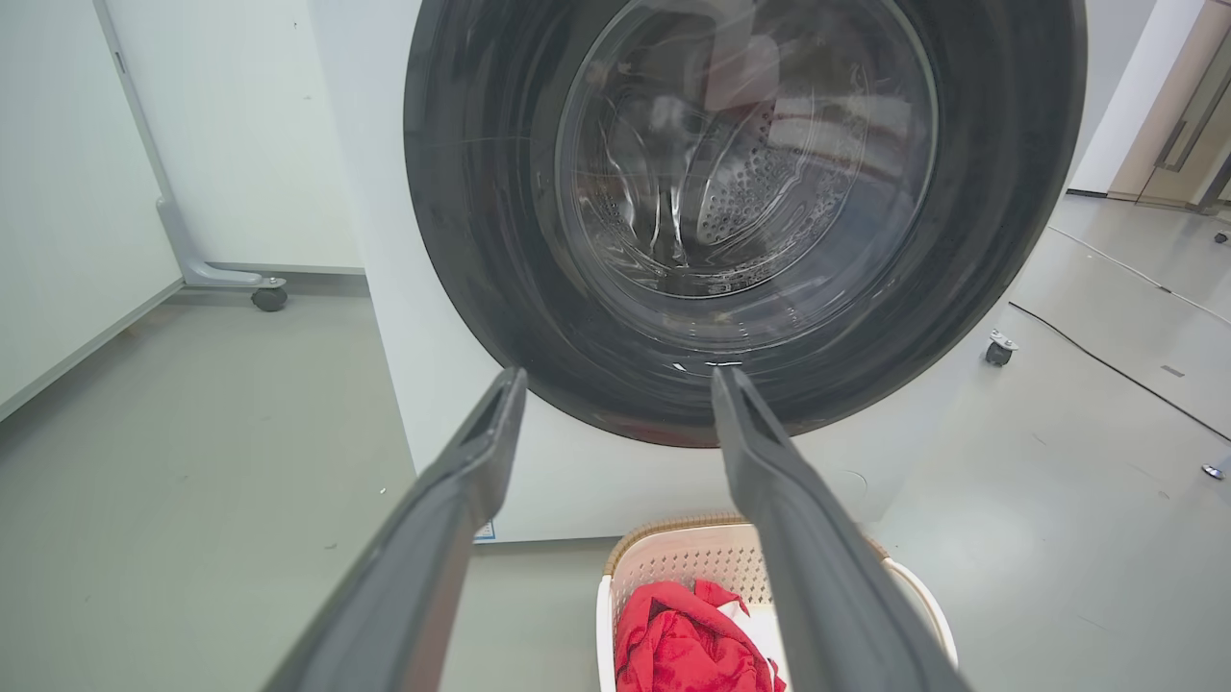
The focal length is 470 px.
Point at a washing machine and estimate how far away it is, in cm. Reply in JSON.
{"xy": [686, 185], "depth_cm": 41.5}
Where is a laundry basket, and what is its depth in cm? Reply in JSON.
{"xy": [690, 549], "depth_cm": 51.2}
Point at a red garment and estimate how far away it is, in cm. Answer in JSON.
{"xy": [686, 652], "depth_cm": 41.5}
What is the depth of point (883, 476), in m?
0.602
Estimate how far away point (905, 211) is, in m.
0.401
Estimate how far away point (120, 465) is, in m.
0.668
